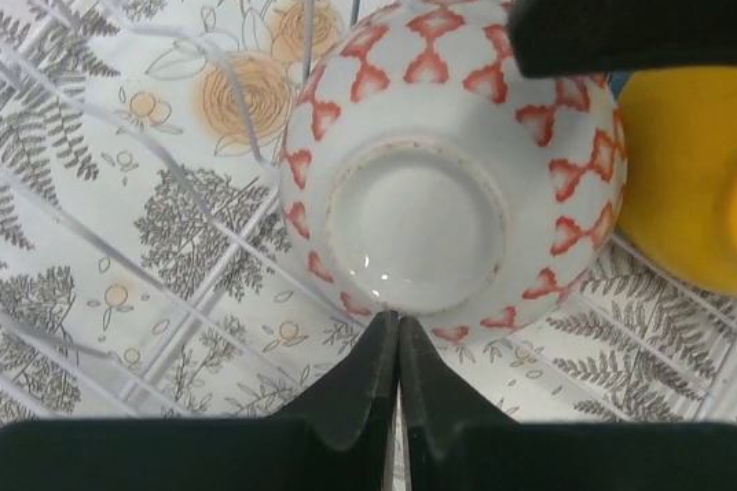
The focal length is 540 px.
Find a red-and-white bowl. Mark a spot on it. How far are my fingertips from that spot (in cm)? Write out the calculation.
Where the fingertips would meet: pixel (398, 327), depth ≈ 14.9 cm
Red-and-white bowl: pixel (442, 161), depth ≈ 13.0 cm
Forward = object depth - fingertip depth = 13.0 - 14.9 = -1.9 cm
Right of the fingertips ≈ 1.1 cm
Down from the fingertips ≈ -4.2 cm
Straight-line distance = sqrt(forward^2 + right^2 + down^2) = sqrt((-1.9)^2 + 1.1^2 + (-4.2)^2) = 4.7 cm
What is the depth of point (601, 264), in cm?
23.5
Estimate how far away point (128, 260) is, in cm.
22.2
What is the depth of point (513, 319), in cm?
16.1
